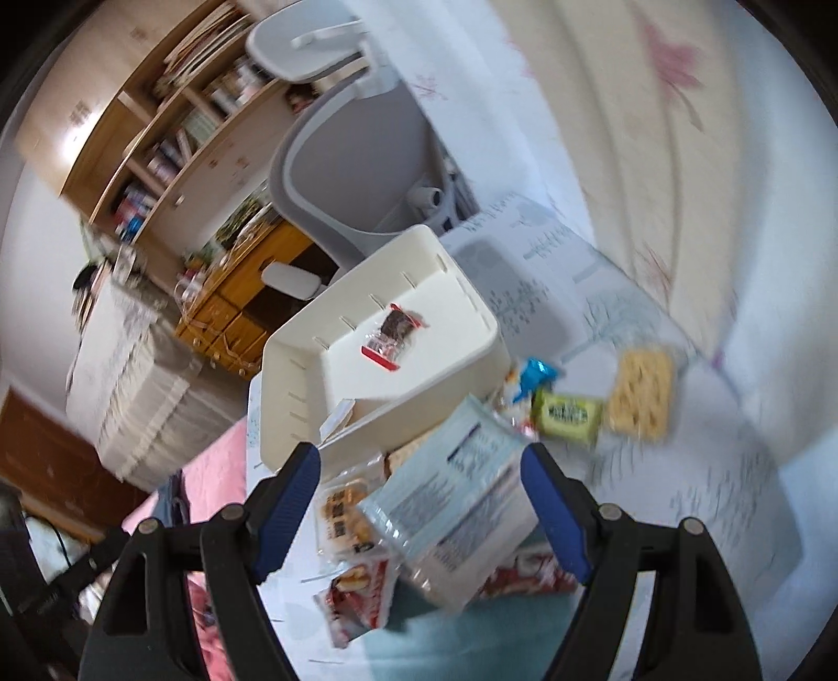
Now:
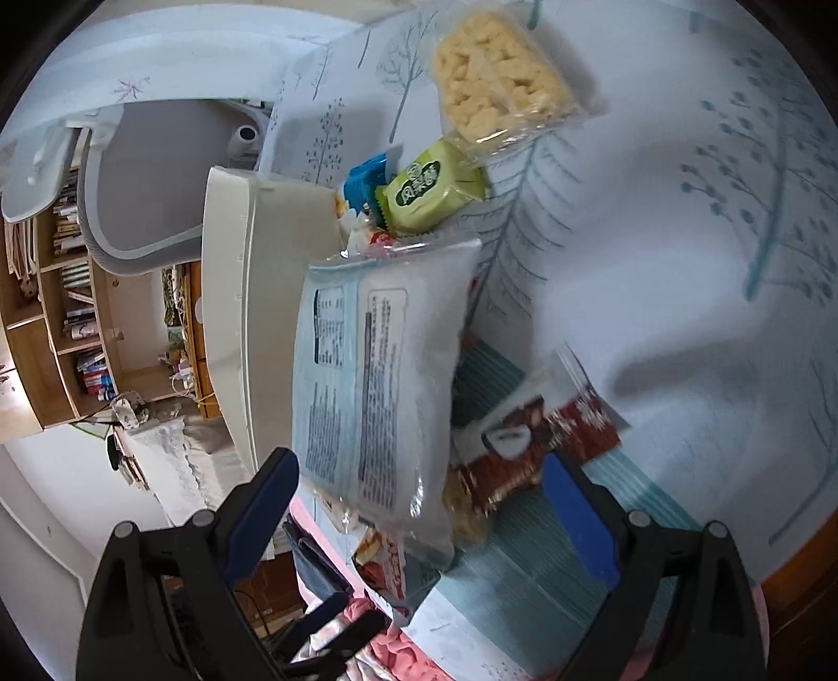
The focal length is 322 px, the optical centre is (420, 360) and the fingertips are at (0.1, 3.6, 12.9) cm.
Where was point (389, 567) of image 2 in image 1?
[370, 602]
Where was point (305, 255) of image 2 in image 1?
[471, 385]
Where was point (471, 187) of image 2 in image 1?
[590, 438]
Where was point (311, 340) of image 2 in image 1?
[452, 445]
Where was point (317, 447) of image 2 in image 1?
[411, 508]
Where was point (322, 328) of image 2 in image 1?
[469, 447]
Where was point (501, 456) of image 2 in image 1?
[517, 572]
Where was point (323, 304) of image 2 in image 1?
[481, 436]
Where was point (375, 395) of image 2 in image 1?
[486, 509]
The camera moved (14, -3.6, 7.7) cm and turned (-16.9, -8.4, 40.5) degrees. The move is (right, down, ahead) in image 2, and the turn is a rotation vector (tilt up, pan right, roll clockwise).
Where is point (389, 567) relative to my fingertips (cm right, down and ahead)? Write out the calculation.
Match in image 1: (370, 602)
Lens distortion: too large to triangulate
Estimated depth ~ 19.6 cm
Right of the camera ~ -2.2 cm
Down from the camera ~ 14.8 cm
Offset = (right, down, depth) - fingertips = (-2.2, 14.8, 19.6) - (0.1, 3.6, 12.9) = (-2.3, 11.2, 6.7) cm
If I closed now, would that point be between the fingertips? no
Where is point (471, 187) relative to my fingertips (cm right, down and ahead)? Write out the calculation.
Match in image 1: (590, 438)
Lens distortion: too large to triangulate
Estimated depth ~ 13.9 cm
Right of the camera ~ 2.5 cm
Down from the camera ~ -8.4 cm
Offset = (right, down, depth) - fingertips = (2.5, -8.4, 13.9) - (0.1, 3.6, 12.9) = (2.4, -12.0, 1.0) cm
If I closed now, would that point be between the fingertips? no
